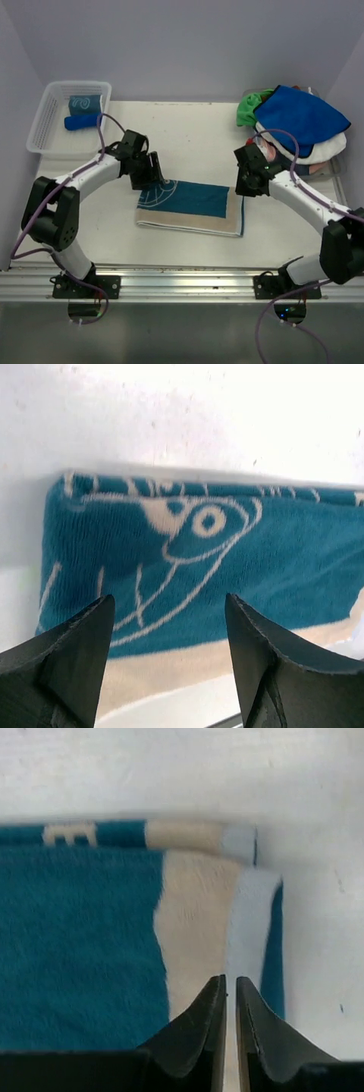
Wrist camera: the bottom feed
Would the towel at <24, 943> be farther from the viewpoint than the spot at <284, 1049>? yes
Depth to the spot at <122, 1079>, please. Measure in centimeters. 3.3 centimeters
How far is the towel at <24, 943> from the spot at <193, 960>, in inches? 3.6 inches
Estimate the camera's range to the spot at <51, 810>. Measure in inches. 8.6 inches
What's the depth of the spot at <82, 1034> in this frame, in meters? 0.232 meters
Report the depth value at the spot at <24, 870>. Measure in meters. 0.214 meters
